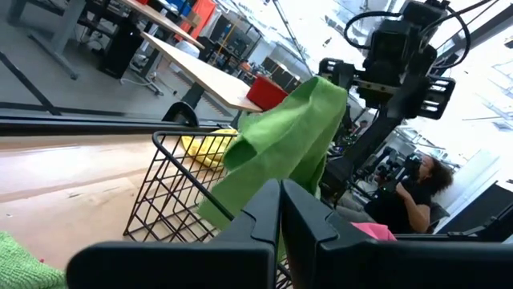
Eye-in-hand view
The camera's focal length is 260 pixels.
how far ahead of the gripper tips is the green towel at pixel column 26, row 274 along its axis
1.9 cm.
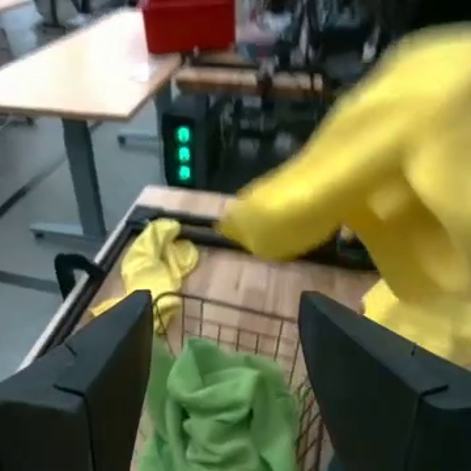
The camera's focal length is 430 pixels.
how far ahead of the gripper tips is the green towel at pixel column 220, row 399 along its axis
26.9 cm.
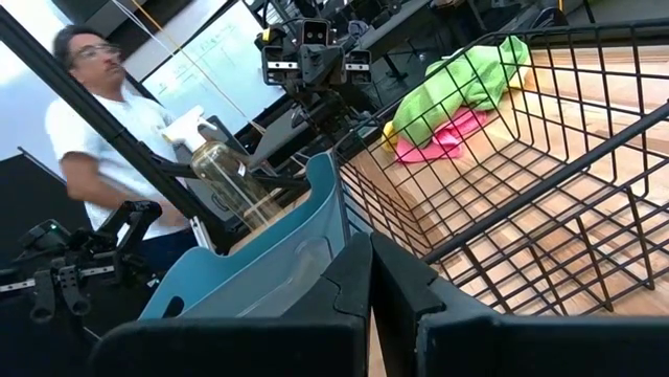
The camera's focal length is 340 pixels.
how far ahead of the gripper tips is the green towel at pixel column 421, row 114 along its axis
41.0 cm.
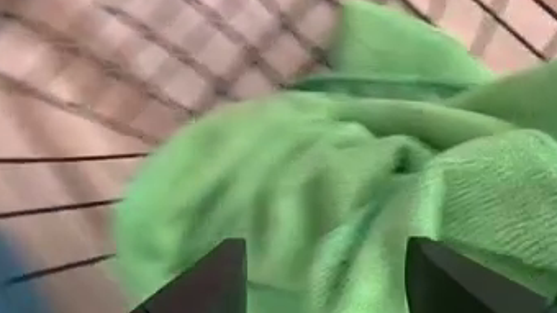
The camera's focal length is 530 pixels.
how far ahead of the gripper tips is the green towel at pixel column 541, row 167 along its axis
4.1 cm.
